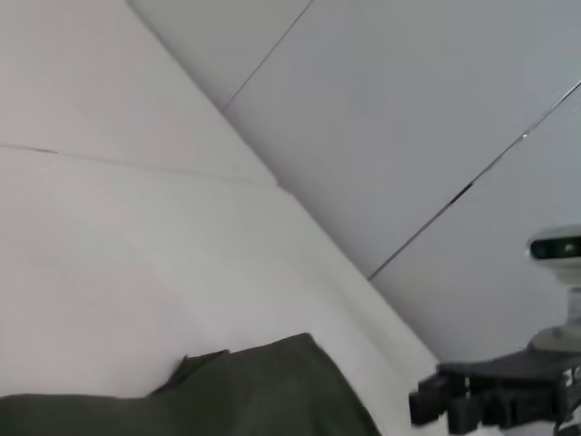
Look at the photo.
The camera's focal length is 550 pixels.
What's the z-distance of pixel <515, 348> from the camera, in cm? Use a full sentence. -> Pixel <515, 348> has a depth from the camera of 82.4 centimeters.
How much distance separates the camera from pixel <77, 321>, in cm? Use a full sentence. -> The estimated depth of pixel <77, 321> from the camera is 34.6 centimeters.
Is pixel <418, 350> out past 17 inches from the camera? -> Yes
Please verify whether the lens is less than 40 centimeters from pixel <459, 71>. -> No
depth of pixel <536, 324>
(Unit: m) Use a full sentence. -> In camera coordinates, pixel <536, 324> has a depth of 0.815 meters.
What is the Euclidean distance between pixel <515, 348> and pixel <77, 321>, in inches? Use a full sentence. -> Measured in 3D, the distance from pixel <515, 348> to pixel <77, 321> is 26.8 inches.
